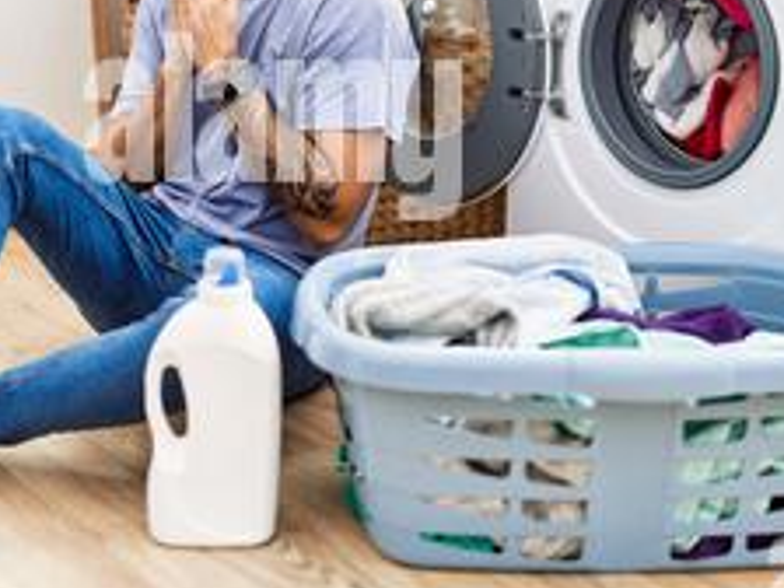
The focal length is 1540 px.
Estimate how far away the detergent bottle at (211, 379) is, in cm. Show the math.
Edges: (213, 248), (213, 549)
True size: about 32.2 cm
Size in pixels = 549 - 248 = 301 px
Depth = focal length * true size / size in pixels = 1540 * 32.2 / 301 = 164.7 cm
